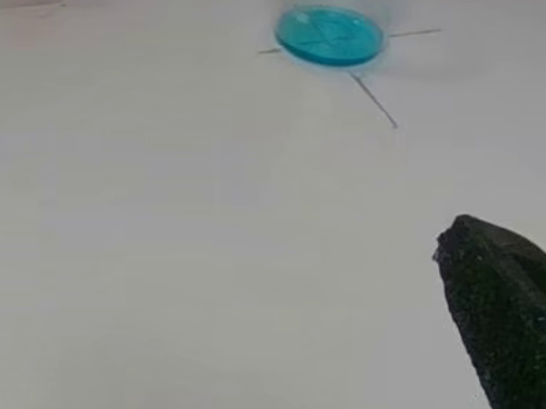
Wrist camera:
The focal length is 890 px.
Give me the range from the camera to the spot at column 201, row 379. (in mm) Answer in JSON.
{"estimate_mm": 407}
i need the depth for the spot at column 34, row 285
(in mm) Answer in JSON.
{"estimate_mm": 430}
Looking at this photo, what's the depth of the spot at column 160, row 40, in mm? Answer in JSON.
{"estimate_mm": 617}
